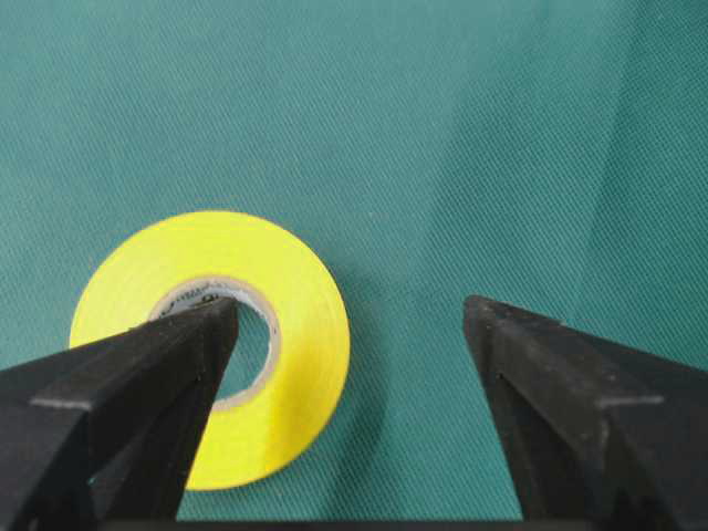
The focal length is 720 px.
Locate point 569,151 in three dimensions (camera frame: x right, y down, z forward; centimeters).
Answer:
(6.8, -3.8, 22.0)

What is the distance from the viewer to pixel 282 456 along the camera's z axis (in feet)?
0.561

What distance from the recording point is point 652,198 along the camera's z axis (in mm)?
218

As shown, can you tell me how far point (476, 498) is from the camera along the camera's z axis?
0.642 ft

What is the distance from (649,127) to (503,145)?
0.047m

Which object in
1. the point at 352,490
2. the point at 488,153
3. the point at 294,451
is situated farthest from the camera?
the point at 488,153

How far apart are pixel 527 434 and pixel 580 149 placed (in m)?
0.122

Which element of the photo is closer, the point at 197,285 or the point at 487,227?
the point at 197,285

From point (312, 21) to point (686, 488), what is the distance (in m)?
0.191

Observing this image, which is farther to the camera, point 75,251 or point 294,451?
point 75,251

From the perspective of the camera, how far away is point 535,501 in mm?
122

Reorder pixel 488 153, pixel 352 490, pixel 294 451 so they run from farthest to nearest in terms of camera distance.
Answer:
pixel 488 153
pixel 352 490
pixel 294 451

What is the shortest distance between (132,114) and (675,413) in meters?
0.180

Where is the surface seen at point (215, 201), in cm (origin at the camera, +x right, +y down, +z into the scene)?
(-3.9, -2.2, 21.1)

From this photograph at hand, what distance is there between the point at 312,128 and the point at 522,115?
6.5 cm

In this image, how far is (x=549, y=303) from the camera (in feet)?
0.687

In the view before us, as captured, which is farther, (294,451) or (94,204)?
(94,204)

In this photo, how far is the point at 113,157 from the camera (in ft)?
0.697

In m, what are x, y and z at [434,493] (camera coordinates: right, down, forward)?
(0.023, 0.059, 0.196)

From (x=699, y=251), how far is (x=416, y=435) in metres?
0.102

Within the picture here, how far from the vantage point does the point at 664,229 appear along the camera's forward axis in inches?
8.50

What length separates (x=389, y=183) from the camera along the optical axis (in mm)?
215

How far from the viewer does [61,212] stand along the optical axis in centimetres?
20.8
